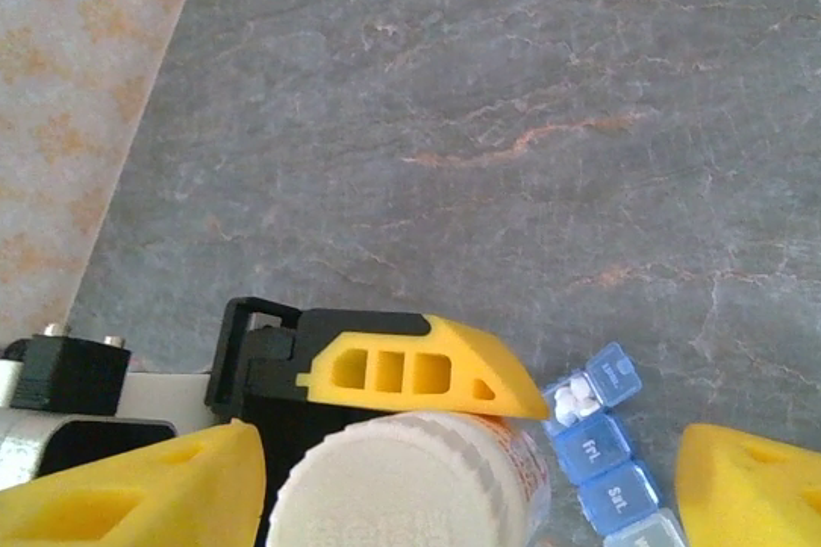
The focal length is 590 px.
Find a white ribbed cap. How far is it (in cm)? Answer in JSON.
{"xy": [393, 511], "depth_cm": 9.9}
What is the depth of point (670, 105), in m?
0.370
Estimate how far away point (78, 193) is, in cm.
68.6
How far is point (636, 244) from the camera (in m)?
0.365
